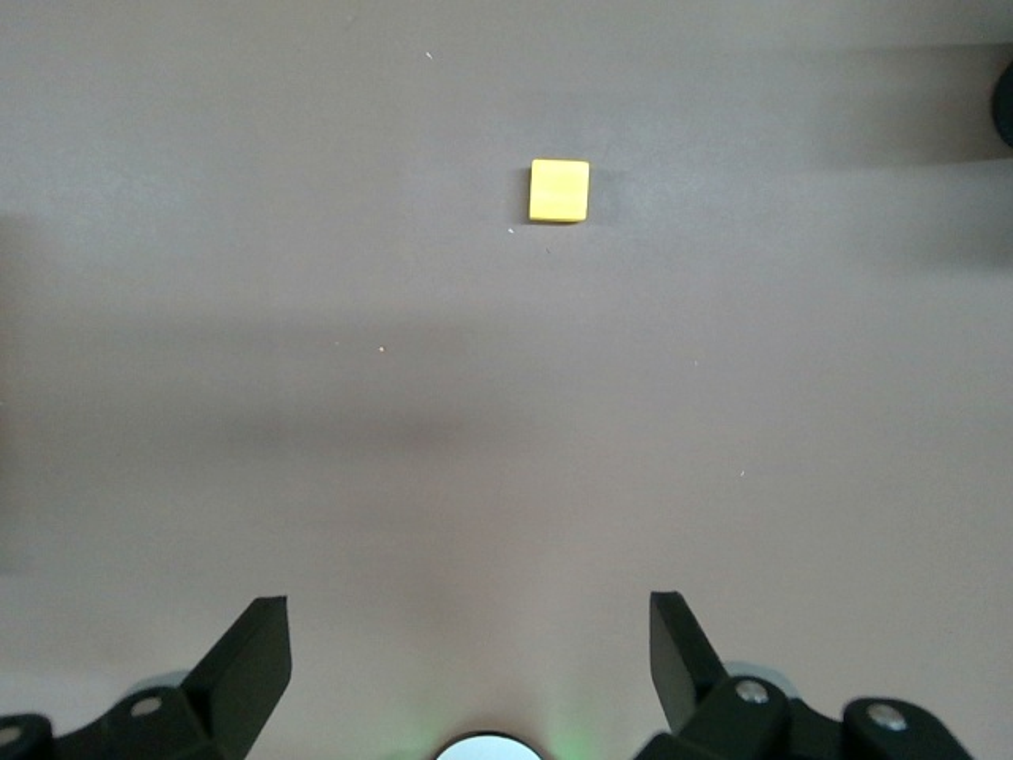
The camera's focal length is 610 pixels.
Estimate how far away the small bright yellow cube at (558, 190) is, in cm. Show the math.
Real span: about 5.0 cm
Edges: (557, 220), (561, 160)
Span in pixels = sqrt((561 - 557)^2 + (220 - 160)^2) = 60 px
Depth = focal length * real span / span in pixels = 610 * 5.0 / 60 = 50.8 cm
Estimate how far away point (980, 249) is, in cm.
57.4
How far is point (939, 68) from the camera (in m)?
0.542
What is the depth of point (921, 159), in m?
0.559
